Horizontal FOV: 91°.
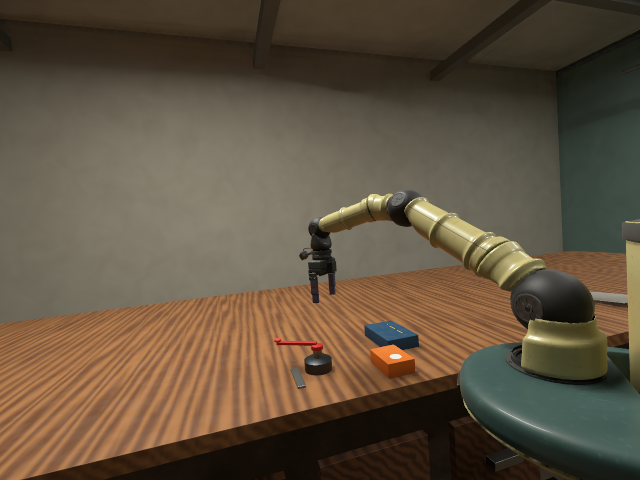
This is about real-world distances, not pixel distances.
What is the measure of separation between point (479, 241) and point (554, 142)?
756.9 centimetres

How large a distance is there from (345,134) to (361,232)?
1.616m

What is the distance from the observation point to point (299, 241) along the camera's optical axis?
4925mm

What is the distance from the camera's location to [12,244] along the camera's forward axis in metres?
3.885

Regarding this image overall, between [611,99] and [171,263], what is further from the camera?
[611,99]

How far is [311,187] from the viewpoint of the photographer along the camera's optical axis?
4.962 metres

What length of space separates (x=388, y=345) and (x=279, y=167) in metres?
3.986

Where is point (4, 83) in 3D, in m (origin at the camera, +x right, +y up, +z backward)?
(-3.840, 1.905, -3.829)

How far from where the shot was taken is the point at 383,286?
2.515 m

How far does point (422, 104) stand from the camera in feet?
18.064

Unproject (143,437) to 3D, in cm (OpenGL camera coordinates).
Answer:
(-46.3, -51.8, -82.5)

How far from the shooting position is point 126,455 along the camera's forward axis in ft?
2.516

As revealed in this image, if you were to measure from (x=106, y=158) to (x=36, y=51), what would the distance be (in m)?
1.473

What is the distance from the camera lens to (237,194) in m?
4.642

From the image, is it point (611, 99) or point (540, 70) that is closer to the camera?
point (611, 99)

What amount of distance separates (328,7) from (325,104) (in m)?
1.273

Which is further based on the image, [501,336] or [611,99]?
[611,99]

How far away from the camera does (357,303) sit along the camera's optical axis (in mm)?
2042

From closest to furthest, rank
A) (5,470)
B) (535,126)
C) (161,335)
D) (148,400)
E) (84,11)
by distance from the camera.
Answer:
(5,470)
(148,400)
(161,335)
(84,11)
(535,126)

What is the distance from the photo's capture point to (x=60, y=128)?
4.001m

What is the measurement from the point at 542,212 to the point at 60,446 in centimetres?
765.2

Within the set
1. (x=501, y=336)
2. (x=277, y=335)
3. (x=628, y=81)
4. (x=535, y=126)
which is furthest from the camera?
(x=535, y=126)

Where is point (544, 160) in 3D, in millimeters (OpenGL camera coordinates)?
(4524, 1602, -6340)
